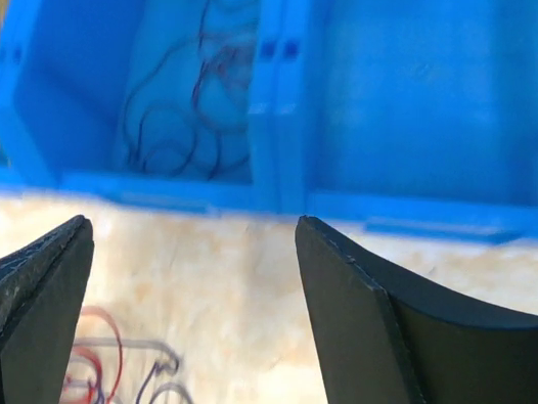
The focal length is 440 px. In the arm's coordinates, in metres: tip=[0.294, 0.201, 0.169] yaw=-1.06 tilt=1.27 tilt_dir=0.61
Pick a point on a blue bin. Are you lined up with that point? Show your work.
Blue bin: at (127, 96)
Where the gripper would land if lowered vertically: (267, 279)
Error right in the picture ≈ -0.102 m
Error up in the picture ≈ 0.142 m
Picture right, in the arm's axes = (cos(yaw), sin(yaw)) = (cos(-1.06), sin(-1.06)) = (0.489, -0.872)
Picture up, in the arm's axes = (-sin(yaw), cos(yaw)) = (0.872, 0.489)
Move = error right * picture right + error up * picture up = -0.102 * (0.489, -0.872) + 0.142 * (0.872, 0.489) = (0.074, 0.158) m
Goal = tip + move = (0.294, 0.201) + (0.074, 0.158) = (0.368, 0.359) m
Length of the move = sqrt(0.074^2 + 0.158^2) = 0.174 m
Lined up (within 0.02 m)? 0.174 >= 0.02, so no
